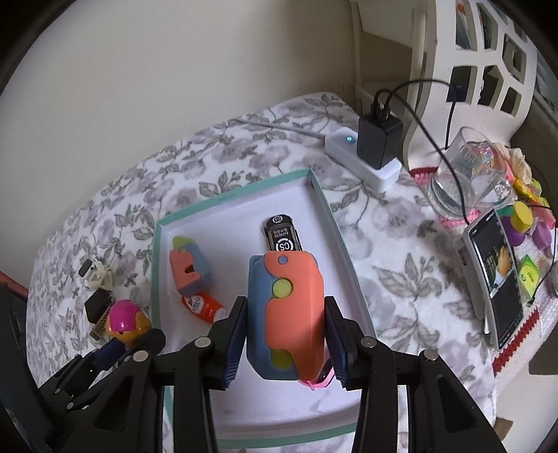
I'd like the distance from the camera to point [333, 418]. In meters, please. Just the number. 0.158
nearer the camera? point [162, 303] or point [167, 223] point [162, 303]
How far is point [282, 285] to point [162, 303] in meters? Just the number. 0.208
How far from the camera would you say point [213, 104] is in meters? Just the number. 0.377
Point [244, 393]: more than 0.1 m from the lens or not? Yes.
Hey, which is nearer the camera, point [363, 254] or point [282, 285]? point [282, 285]
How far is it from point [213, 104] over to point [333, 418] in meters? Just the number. 0.568
